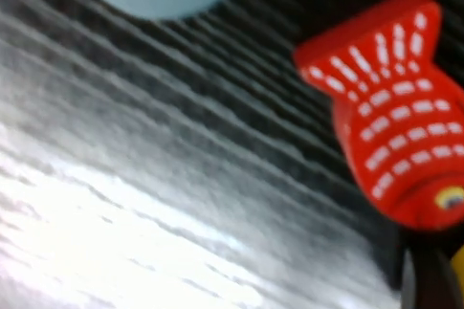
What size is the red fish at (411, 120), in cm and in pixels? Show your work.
True span ≈ 3.9 cm
Edge pixels: (357, 16), (463, 219)
Span in the image = √((463 - 357)² + (219 - 16)²) = 229 px
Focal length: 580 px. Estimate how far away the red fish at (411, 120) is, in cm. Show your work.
Distance from the camera = focal length × true span / span in the image = 580 × 3.9 / 229 = 9.9 cm
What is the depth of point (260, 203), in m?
0.11
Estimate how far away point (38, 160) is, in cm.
10.6
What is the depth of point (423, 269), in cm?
9.9
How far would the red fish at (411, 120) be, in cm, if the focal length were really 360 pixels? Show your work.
Distance from the camera = focal length × true span / span in the image = 360 × 3.9 / 229 = 6.1 cm
